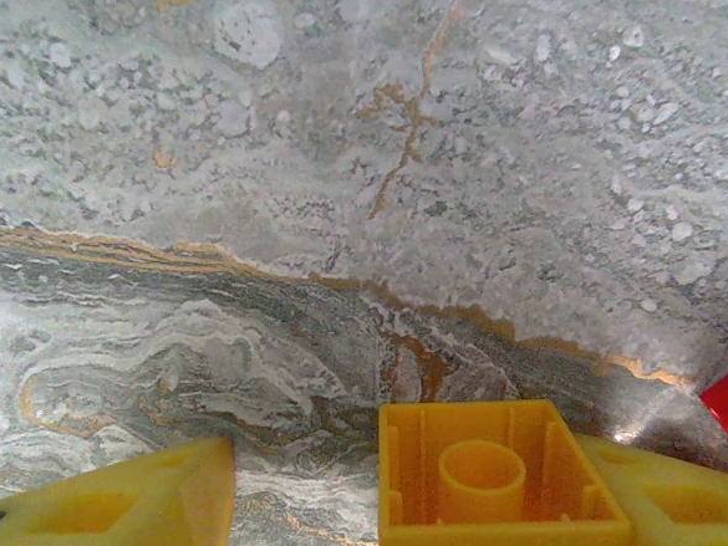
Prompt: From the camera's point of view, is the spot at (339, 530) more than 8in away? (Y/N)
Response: N

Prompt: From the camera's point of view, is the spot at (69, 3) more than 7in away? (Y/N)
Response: N

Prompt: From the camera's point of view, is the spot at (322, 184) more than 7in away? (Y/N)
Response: N

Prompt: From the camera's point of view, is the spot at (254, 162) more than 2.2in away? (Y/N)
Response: Y

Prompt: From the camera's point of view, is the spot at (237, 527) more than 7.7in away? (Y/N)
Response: N

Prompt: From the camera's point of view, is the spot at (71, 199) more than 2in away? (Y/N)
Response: Y

